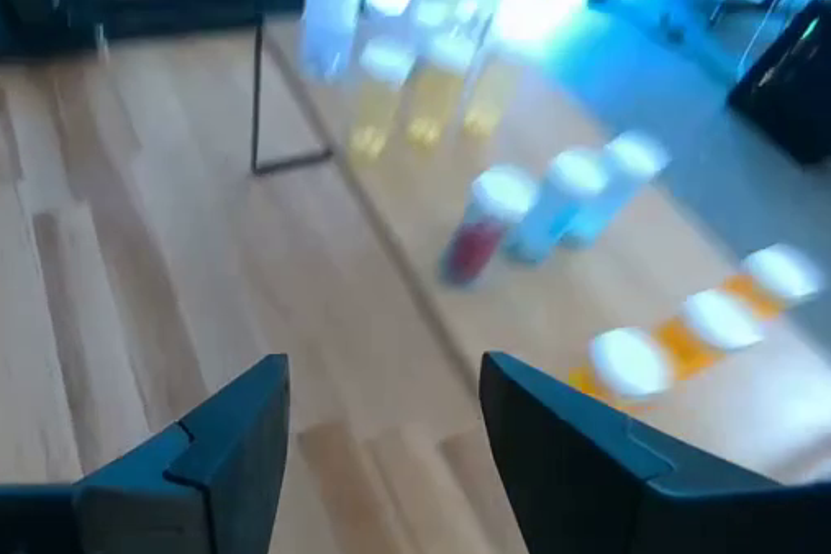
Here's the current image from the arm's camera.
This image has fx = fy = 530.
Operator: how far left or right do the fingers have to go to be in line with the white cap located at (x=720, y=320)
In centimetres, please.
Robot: 13.7 cm to the right
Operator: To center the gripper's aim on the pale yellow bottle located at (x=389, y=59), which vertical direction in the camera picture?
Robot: up
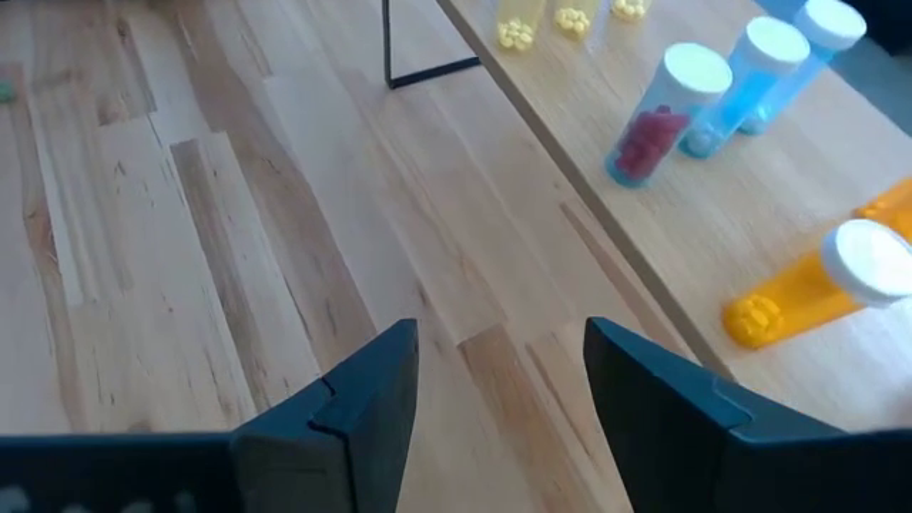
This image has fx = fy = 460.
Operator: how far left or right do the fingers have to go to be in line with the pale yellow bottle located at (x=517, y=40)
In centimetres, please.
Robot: 1.7 cm to the right
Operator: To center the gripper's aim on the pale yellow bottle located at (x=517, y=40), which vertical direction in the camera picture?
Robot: up
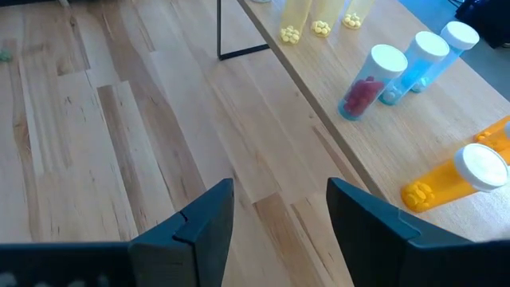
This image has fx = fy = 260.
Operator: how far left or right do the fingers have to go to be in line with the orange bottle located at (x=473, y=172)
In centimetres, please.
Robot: 10.4 cm to the right
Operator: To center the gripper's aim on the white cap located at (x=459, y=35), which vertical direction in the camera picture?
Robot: up
